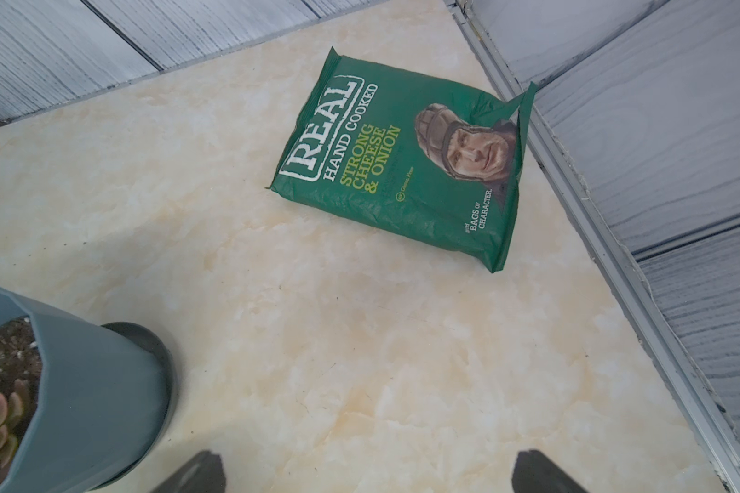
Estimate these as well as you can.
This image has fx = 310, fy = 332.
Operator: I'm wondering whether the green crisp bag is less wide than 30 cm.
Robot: yep
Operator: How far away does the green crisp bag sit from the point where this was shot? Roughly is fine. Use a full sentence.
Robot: The z-distance from the camera to the green crisp bag is 31 cm.
